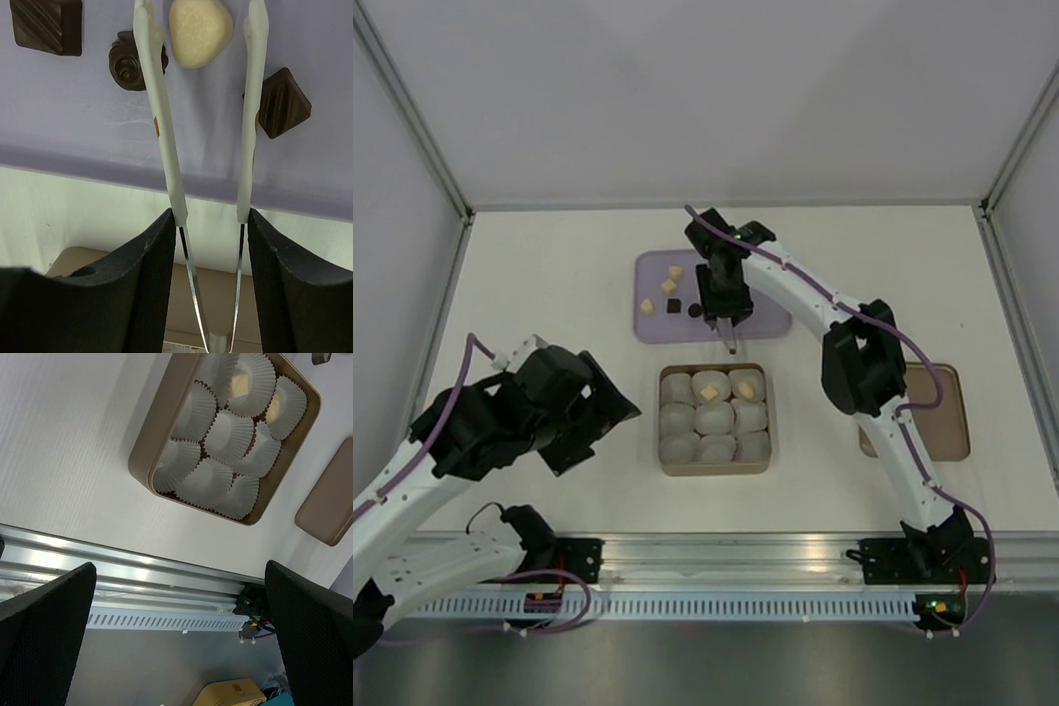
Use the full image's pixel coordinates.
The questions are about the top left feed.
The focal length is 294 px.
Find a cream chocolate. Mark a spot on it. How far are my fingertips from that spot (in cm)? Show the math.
Where the fingertips would meet: at (211, 214), depth ~ 14.9 cm
Cream chocolate: at (200, 20), depth ~ 12.3 cm
Forward = object depth - fingertip depth = 12.3 - 14.9 = -2.6 cm
Right of the fingertips ~ -0.4 cm
Down from the fingertips ~ -8.6 cm
Total distance = sqrt(forward**2 + right**2 + down**2) = sqrt((-2.6)**2 + (-0.4)**2 + (-8.6)**2) = 9.0 cm
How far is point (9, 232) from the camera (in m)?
0.224
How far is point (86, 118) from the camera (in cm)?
16.8
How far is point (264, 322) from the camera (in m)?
0.097
